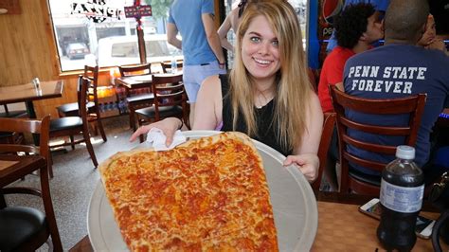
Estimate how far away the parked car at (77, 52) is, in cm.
509.8
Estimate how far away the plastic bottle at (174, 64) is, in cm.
485.9
